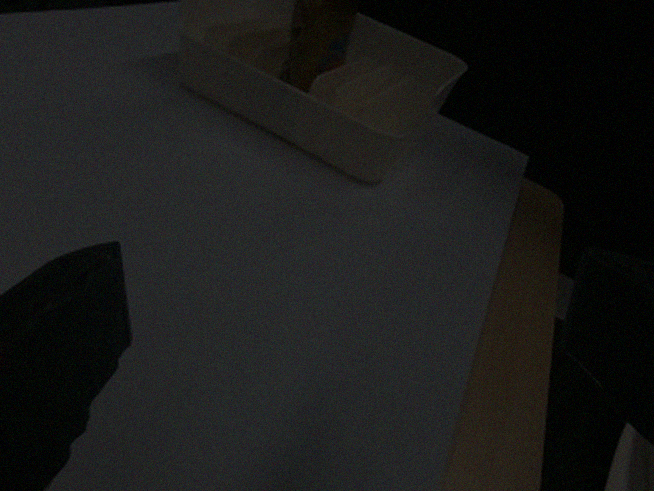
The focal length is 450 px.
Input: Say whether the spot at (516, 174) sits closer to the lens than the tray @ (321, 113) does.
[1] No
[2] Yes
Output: [1] No
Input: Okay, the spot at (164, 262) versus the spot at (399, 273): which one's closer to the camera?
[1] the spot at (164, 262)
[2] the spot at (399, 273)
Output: [1] the spot at (164, 262)
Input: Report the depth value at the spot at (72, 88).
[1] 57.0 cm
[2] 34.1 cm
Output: [2] 34.1 cm
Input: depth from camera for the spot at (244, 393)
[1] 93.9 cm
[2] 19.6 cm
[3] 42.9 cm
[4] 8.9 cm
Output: [2] 19.6 cm
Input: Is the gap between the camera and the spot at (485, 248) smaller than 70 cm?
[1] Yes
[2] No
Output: [1] Yes
